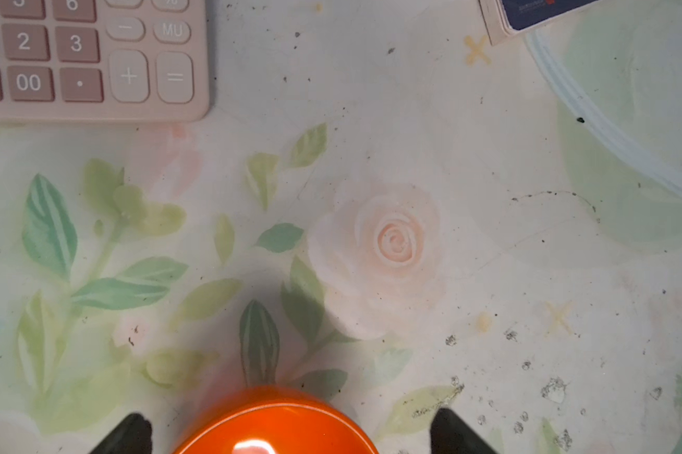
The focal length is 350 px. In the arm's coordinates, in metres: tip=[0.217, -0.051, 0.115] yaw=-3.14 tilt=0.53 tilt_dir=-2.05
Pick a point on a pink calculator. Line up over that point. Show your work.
Pink calculator: at (65, 2)
Where the gripper would land: (239, 307)
Gap right in the image ≈ -0.081 m
Gap up in the image ≈ 0.139 m
Image right, in the arm's axes = (cos(yaw), sin(yaw)) = (cos(-3.14), sin(-3.14)) = (-1.000, -0.002)
Image up, in the arm's axes = (-sin(yaw), cos(yaw)) = (0.002, -1.000)
Move = gap right · image right + gap up · image up = -0.081 · (-1.000, -0.002) + 0.139 · (0.002, -1.000) = (0.081, -0.139) m
Target = tip + move = (0.217, -0.051) + (0.081, -0.139) = (0.298, -0.190) m
Length of the move = √(0.081² + (-0.139)²) = 0.161 m
Already lined up (within 0.02 m)? 0.161 ≥ 0.02, so no
